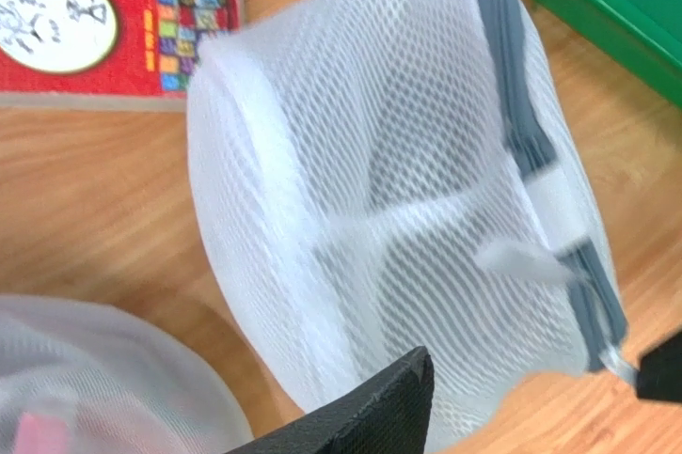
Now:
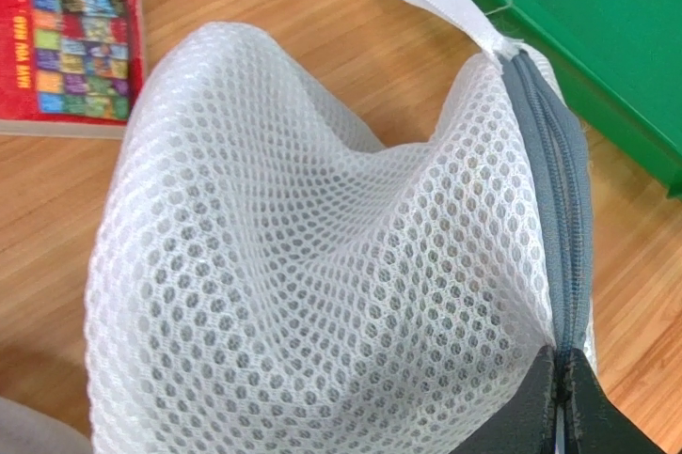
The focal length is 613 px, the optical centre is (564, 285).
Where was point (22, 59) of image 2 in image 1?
[149, 46]
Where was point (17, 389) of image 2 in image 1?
[153, 318]
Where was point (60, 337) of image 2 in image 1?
[180, 277]
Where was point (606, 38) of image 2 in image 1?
[673, 0]
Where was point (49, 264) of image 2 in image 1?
[171, 217]
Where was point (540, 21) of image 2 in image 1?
out of view
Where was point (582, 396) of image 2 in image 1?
on the gripper
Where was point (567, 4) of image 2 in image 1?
out of view
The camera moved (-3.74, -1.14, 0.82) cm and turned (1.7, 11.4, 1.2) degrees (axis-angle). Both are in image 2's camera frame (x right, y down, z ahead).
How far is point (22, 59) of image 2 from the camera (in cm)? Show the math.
In image 1: (149, 46)
Lens distortion: too large to triangulate
Estimated depth ≈ 21.9 cm
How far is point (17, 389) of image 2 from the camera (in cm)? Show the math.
In image 1: (153, 318)
Lens distortion: too large to triangulate
Estimated depth ≈ 23.0 cm
